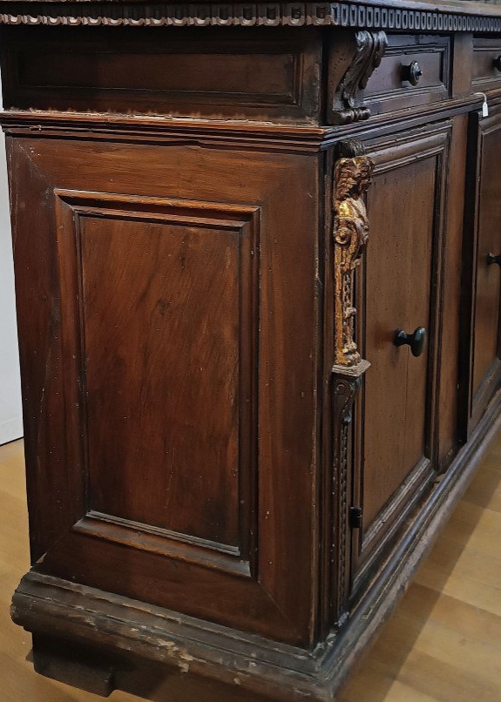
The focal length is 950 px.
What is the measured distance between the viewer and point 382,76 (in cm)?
135

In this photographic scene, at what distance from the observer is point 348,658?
1.37m

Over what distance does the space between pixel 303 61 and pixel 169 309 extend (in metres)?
0.41

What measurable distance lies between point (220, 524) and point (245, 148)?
55 centimetres

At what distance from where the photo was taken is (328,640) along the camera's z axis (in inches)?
54.1

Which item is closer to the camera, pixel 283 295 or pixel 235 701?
pixel 283 295

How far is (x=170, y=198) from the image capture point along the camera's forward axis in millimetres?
1316

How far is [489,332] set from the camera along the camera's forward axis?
2.27 meters

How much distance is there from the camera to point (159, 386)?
1.41m

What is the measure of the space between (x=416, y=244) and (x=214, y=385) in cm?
48

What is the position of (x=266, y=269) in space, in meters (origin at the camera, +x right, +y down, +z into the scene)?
(0.02, -0.11, 1.26)

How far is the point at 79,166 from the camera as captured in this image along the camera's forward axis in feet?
4.55

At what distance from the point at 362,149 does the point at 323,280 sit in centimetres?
18

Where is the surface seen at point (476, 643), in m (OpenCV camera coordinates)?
(0.40, 0.52, 1.68)

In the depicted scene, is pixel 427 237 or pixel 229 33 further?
pixel 427 237

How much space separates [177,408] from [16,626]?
0.63 metres

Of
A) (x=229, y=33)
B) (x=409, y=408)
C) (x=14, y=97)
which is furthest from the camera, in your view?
(x=409, y=408)

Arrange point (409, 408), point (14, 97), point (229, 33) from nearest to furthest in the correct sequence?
point (229, 33) < point (14, 97) < point (409, 408)

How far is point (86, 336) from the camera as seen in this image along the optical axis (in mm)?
1459

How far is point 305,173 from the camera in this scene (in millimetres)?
1187

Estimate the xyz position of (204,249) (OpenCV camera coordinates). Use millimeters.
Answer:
(-64, -141, 1314)

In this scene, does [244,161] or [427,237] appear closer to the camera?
[244,161]

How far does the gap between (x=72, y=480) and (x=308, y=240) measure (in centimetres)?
59
